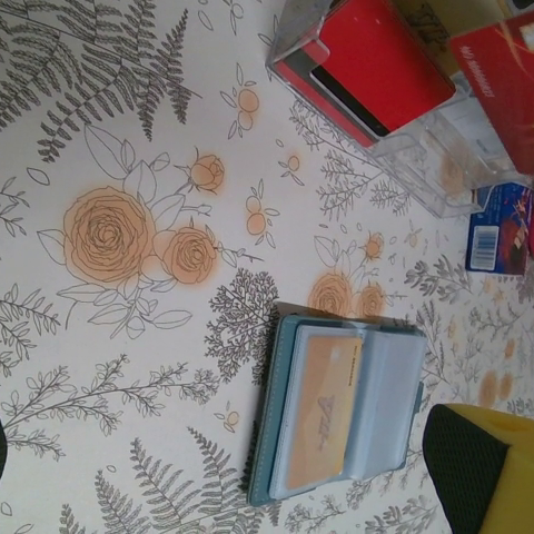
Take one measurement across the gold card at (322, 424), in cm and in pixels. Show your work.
Physical size ≈ 8.5 cm
Endpoints: (313, 482), (336, 337)
Size in pixels = √((336 - 313)² + (482 - 337)²) = 147 px
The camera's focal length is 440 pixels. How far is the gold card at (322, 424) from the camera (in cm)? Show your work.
Distance = focal length × physical size / size in pixels = 440 × 8.5 / 147 = 25.4 cm
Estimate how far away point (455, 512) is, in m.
0.080
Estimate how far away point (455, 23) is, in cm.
21.0
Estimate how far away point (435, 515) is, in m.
0.369
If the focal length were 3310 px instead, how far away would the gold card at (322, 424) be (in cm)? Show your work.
Distance = focal length × physical size / size in pixels = 3310 × 8.5 / 147 = 191.4 cm
